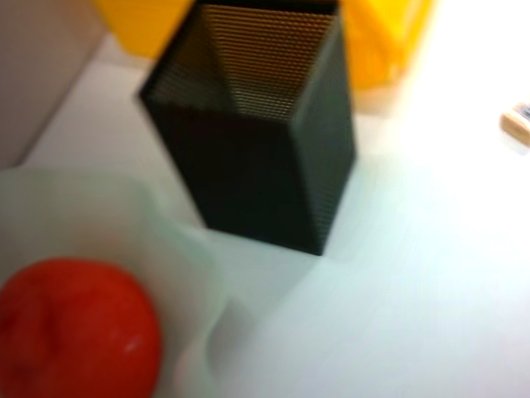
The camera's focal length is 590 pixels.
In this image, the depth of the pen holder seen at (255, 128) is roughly 246 mm.
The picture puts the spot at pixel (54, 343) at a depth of 264 mm.
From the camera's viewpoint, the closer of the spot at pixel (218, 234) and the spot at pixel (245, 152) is the spot at pixel (245, 152).
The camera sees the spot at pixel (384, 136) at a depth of 364 mm.
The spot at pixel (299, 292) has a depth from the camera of 312 mm.
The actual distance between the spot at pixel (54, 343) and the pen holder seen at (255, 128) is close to 132 mm.
